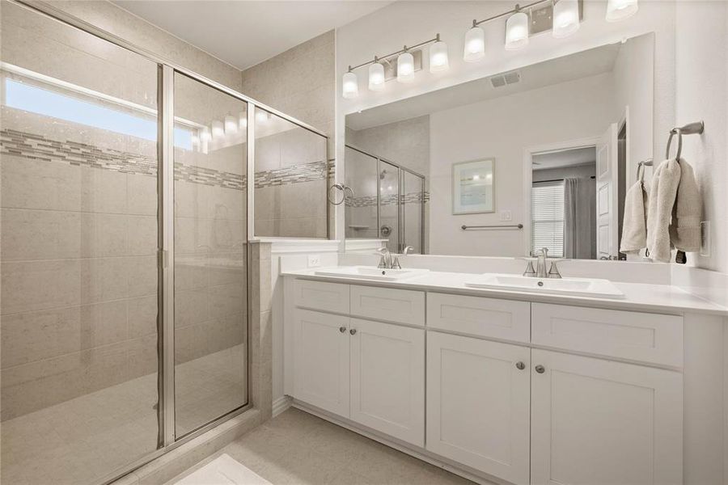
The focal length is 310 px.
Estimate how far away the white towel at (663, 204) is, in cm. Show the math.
Endpoints: (667, 158), (656, 261)
Physical span ≈ 37.9 cm
Apparent span = √((667 - 656)² + (261 - 158)²) = 104 px
Distance from the camera = focal length · physical span / apparent span = 310 · 37.9 / 104 = 113.0 cm
